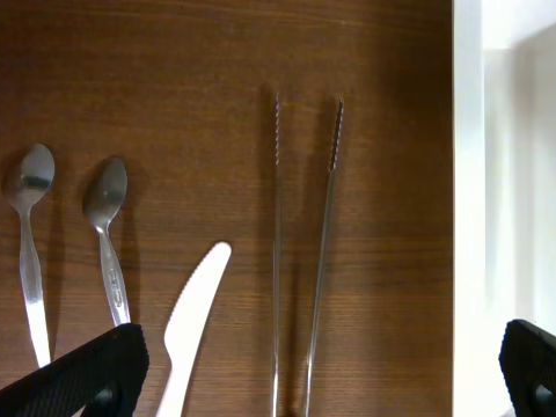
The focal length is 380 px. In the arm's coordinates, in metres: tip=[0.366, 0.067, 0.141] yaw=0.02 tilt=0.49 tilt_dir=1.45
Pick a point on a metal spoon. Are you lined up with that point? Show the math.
Metal spoon: at (102, 200)
Going straight down, the gripper lands at: (307, 268)
Gap right in the picture ≈ -0.128 m
Gap up in the picture ≈ 0.043 m
Picture right, in the arm's axes = (cos(yaw), sin(yaw)) = (cos(0.02), sin(0.02)) = (1.000, 0.020)
Picture up, in the arm's axes = (-sin(yaw), cos(yaw)) = (-0.020, 1.000)
Move = gap right × picture right + gap up × picture up = -0.128 × (1.000, 0.020) + 0.043 × (-0.020, 1.000) = (-0.129, 0.040) m
Goal = tip + move = (0.366, 0.067) + (-0.129, 0.040) = (0.237, 0.107) m
Length of the move = √((-0.129)² + 0.040²) = 0.135 m
Lined up (within 0.02 m)? 0.135 ≥ 0.02, so no
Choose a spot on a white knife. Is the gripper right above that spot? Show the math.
White knife: at (190, 313)
Going straight down, the gripper lands at: (307, 268)
Gap right in the picture ≈ -0.074 m
Gap up in the picture ≈ -0.029 m
Picture right, in the arm's axes = (cos(yaw), sin(yaw)) = (cos(0.02), sin(0.02)) = (1.000, 0.020)
Picture up, in the arm's axes = (-sin(yaw), cos(yaw)) = (-0.020, 1.000)
Move = gap right × picture right + gap up × picture up = -0.074 × (1.000, 0.020) + (-0.029) × (-0.020, 1.000) = (-0.073, -0.030) m
Goal = tip + move = (0.366, 0.067) + (-0.073, -0.030) = (0.293, 0.037) m
Length of the move = √((-0.073)² + (-0.030)²) = 0.079 m
Lined up (within 0.02 m)? 0.079 ≥ 0.02, so no
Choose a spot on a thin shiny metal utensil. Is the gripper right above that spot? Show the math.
Thin shiny metal utensil: at (339, 117)
Going straight down, the gripper lands at: (307, 268)
Gap right in the picture ≈ 0.020 m
Gap up in the picture ≈ 0.100 m
Picture right, in the arm's axes = (cos(yaw), sin(yaw)) = (cos(0.02), sin(0.02)) = (1.000, 0.020)
Picture up, in the arm's axes = (-sin(yaw), cos(yaw)) = (-0.020, 1.000)
Move = gap right × picture right + gap up × picture up = 0.020 × (1.000, 0.020) + 0.100 × (-0.020, 1.000) = (0.018, 0.100) m
Goal = tip + move = (0.366, 0.067) + (0.018, 0.100) = (0.384, 0.167) m
Length of the move = √(0.018² + 0.100²) = 0.102 m
Lined up (within 0.02 m)? 0.102 ≥ 0.02, so no
